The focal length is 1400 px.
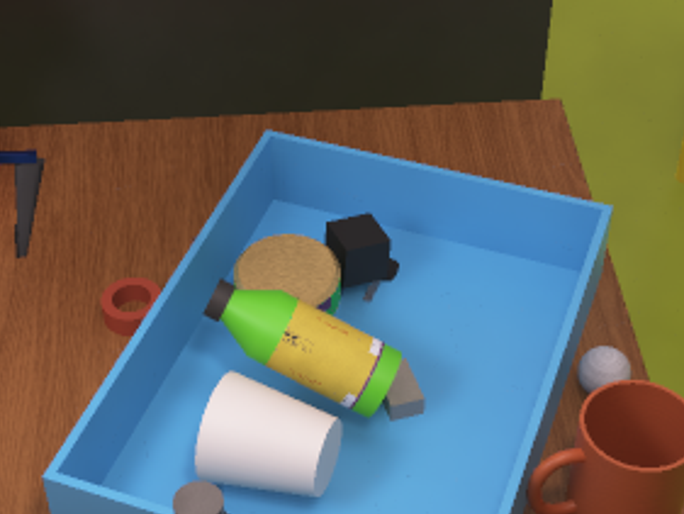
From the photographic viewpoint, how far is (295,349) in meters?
1.014

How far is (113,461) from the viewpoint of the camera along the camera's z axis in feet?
3.387

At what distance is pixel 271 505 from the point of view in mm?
1008

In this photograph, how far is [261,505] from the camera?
100.8 centimetres

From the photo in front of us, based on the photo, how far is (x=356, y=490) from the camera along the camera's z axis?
1018 mm

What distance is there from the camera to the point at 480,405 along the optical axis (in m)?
1.077

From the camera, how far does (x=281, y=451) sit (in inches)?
37.93

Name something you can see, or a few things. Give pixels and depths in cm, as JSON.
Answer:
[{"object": "can", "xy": [293, 269], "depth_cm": 110.9}, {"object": "bottle", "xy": [307, 344], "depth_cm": 101.4}, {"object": "ball", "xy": [602, 369], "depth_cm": 106.0}]
